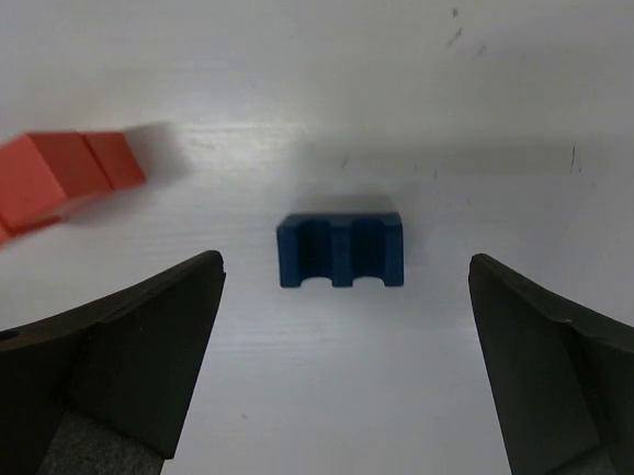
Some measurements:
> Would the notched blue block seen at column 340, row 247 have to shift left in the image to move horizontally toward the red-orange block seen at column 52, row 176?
Yes.
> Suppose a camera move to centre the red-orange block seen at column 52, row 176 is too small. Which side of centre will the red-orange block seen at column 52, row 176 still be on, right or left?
Left.
